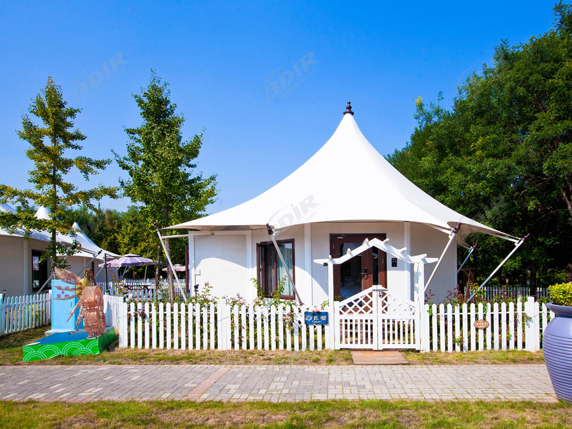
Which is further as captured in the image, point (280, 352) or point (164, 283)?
point (164, 283)

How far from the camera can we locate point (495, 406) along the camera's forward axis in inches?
187

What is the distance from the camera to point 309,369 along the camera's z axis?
21.5ft

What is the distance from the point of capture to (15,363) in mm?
7312

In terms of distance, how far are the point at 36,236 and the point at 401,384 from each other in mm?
13112

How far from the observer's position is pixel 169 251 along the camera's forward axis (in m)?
16.6

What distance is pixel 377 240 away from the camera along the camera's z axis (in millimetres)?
8086

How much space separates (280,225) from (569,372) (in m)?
5.81

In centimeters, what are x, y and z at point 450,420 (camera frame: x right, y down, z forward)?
(175, 219, 434)

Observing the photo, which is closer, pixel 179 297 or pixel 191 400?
pixel 191 400

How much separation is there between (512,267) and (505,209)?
8.40ft

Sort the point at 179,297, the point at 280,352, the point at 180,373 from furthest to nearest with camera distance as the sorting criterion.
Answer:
the point at 179,297 → the point at 280,352 → the point at 180,373

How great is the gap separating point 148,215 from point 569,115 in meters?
14.7

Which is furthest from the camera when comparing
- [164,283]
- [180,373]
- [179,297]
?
[164,283]

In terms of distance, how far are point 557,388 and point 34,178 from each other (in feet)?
44.2

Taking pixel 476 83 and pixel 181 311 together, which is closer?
pixel 181 311

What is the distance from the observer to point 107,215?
1697 inches

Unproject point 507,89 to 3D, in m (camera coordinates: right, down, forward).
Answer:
(8.07, -4.54, 14.82)

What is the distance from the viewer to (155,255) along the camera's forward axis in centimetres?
2711

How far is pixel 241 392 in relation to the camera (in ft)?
17.8

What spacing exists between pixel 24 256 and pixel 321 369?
483 inches

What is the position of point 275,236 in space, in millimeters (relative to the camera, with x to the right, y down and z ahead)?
(-240, 520, 9555)

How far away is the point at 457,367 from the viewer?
6.54m
